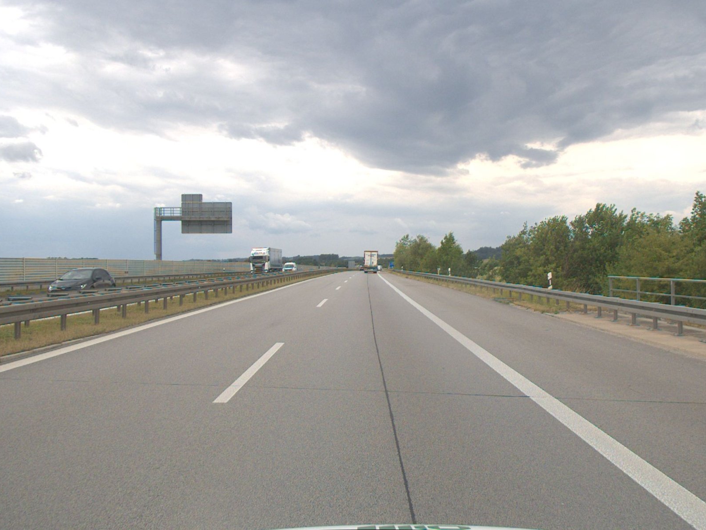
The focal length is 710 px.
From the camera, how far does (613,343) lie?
1423cm

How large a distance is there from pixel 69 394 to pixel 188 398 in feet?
4.59

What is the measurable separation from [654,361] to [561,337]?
381 centimetres

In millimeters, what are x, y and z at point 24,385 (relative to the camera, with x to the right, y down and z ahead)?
(-3999, 1403, 8823)

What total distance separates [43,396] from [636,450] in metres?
6.18

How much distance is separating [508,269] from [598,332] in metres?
27.7

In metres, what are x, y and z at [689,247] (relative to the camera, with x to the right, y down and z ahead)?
(12.15, -0.61, 25.37)

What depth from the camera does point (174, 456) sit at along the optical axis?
5603mm

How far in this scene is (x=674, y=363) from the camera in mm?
11405

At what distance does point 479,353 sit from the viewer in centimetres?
1245

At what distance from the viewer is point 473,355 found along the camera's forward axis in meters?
12.1

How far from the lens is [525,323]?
62.3 feet

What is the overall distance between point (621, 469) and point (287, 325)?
1251 centimetres

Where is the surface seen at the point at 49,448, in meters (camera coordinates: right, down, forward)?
(-2.47, 1.43, 5.91)

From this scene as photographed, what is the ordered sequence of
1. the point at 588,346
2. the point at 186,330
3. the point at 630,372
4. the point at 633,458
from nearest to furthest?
the point at 633,458 < the point at 630,372 < the point at 588,346 < the point at 186,330

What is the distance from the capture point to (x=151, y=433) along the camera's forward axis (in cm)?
635

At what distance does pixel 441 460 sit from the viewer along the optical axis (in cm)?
550

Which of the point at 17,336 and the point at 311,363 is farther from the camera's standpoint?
the point at 17,336

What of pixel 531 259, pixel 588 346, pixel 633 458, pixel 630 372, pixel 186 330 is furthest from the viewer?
pixel 531 259

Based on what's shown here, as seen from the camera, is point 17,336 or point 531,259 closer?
point 17,336

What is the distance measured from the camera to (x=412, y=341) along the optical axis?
14256 mm

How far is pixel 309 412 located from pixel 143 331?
9.29 metres

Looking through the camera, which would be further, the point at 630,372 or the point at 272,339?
the point at 272,339
